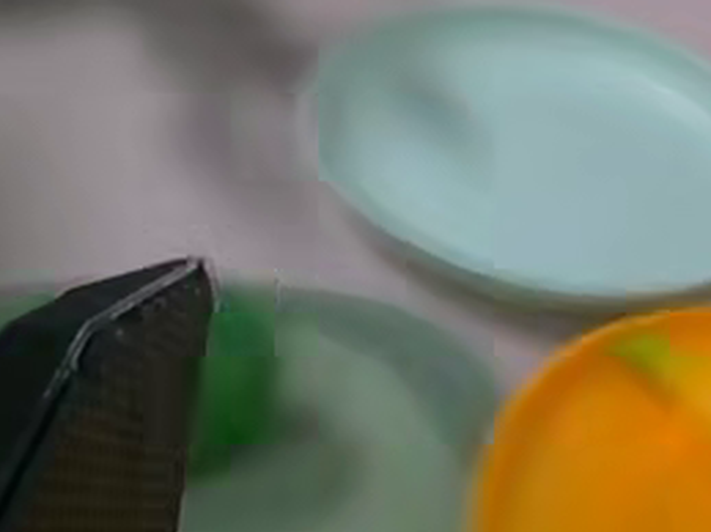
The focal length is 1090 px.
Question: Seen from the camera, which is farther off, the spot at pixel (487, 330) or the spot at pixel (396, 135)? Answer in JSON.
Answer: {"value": "spot at pixel (396, 135)"}

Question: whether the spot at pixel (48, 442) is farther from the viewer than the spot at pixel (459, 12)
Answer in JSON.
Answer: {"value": false}

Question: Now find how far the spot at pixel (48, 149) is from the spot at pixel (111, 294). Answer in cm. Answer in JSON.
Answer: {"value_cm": 33.1}

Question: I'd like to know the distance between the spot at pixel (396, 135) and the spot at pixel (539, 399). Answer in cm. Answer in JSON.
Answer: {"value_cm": 14.9}

